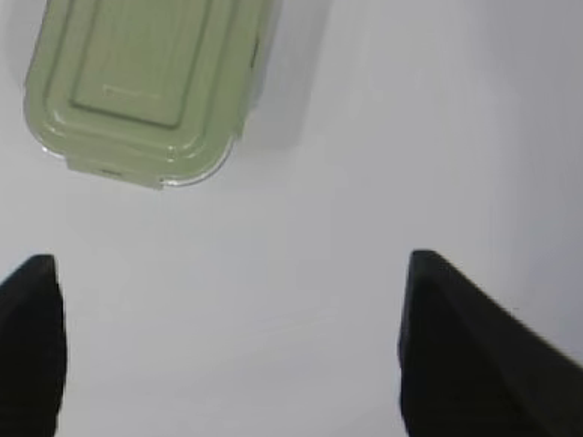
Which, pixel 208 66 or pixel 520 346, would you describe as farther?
pixel 208 66

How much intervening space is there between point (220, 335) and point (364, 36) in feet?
0.59

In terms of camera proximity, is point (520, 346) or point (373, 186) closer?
point (520, 346)

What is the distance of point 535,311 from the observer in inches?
15.82

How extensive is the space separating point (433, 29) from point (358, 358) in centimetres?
18.3

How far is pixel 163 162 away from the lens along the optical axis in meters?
0.34

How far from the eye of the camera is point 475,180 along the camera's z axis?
0.40 meters

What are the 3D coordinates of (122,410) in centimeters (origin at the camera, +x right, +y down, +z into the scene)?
(-8.9, 10.0, 39.2)

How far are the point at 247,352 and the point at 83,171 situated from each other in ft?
0.42

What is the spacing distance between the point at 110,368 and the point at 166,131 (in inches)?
5.32

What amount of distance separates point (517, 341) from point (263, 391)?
12.35 inches

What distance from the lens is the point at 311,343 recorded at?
39.7cm

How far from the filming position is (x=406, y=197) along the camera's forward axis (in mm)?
403

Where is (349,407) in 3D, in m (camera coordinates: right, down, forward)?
(0.029, 0.097, 0.396)

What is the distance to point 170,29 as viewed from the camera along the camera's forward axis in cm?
34.7

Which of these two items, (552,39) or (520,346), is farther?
(552,39)

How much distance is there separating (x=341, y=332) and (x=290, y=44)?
0.16 meters

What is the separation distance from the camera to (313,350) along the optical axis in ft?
1.30

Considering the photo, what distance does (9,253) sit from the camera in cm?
39.4

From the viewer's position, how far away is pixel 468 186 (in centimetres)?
40.4

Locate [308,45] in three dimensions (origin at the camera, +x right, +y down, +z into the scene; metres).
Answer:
(0.010, -0.096, 0.406)
